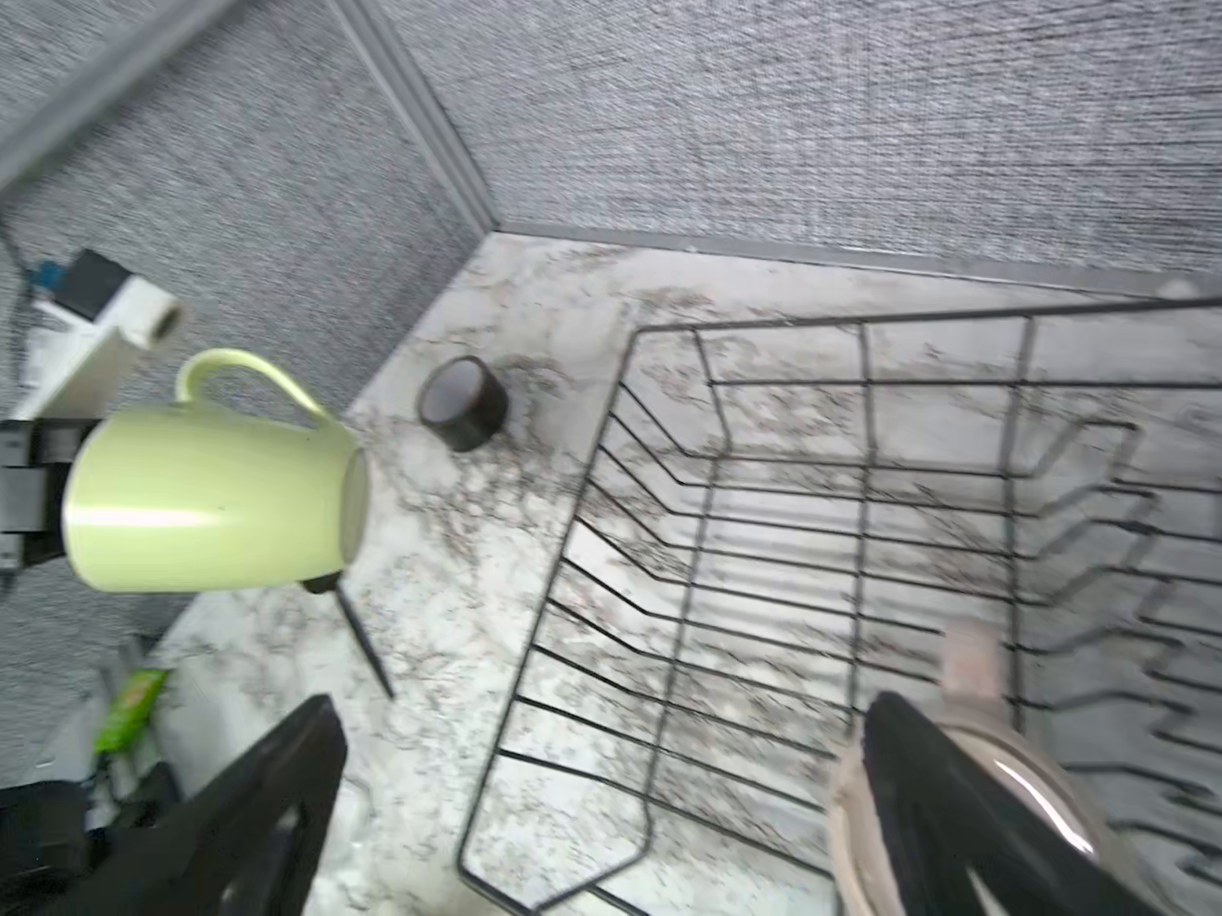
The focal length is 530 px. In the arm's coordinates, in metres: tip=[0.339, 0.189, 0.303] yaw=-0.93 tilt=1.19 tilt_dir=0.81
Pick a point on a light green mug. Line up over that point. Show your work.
Light green mug: pixel (209, 498)
Going straight down, the gripper lands at: (786, 833)
Offset right in the image ≈ -0.188 m
Offset up in the image ≈ 0.102 m
Image right, in the arm's axes = (cos(yaw), sin(yaw)) = (cos(-0.93), sin(-0.93)) = (0.598, -0.802)
Image up, in the arm's axes = (-sin(yaw), cos(yaw)) = (0.802, 0.598)
Move = offset right × image right + offset up × image up = -0.188 × (0.598, -0.802) + 0.102 × (0.802, 0.598) = (-0.031, 0.212) m
Goal = tip + move = (0.339, 0.189) + (-0.031, 0.212) = (0.308, 0.401) m
Distance to move = √((-0.031)² + 0.212²) = 0.214 m
Lined up before the move (within 0.02 m)? 0.214 ≥ 0.02, so no
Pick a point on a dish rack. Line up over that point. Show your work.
Dish rack: pixel (1089, 475)
Going straight down, the gripper lands at: (786, 833)
Offset right in the image ≈ 0.227 m
Offset up in the image ≈ 0.165 m
Image right, in the arm's axes = (cos(yaw), sin(yaw)) = (cos(-0.93), sin(-0.93)) = (0.598, -0.802)
Image up, in the arm's axes = (-sin(yaw), cos(yaw)) = (0.802, 0.598)
Move = offset right × image right + offset up × image up = 0.227 × (0.598, -0.802) + 0.165 × (0.802, 0.598) = (0.268, -0.083) m
Goal = tip + move = (0.339, 0.189) + (0.268, -0.083) = (0.607, 0.106) m
Distance to move = √(0.268² + (-0.083)²) = 0.281 m
Lined up before the move (within 0.02 m)? 0.281 ≥ 0.02, so no
